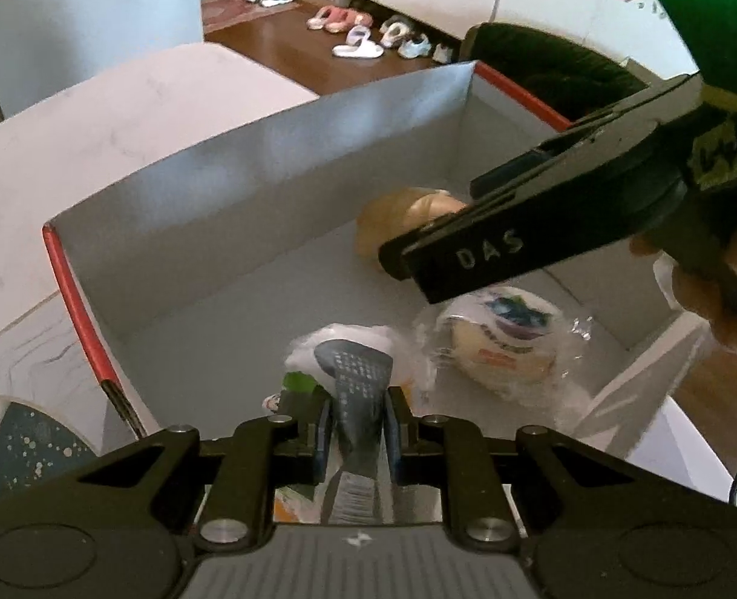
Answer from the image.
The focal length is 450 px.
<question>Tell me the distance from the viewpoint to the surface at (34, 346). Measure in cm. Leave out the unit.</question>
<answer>22.0</answer>
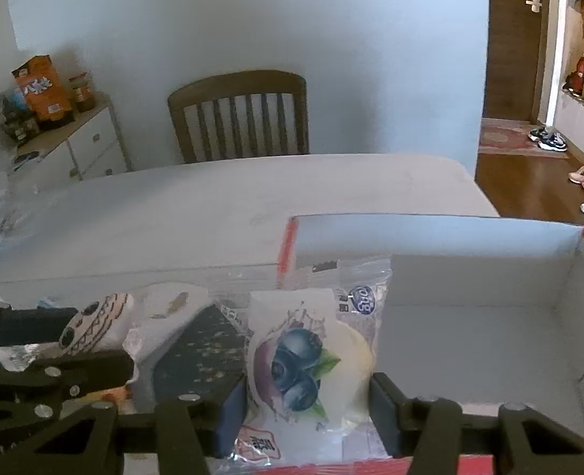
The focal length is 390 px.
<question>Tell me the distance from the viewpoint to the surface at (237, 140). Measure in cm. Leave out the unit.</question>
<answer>131.3</answer>
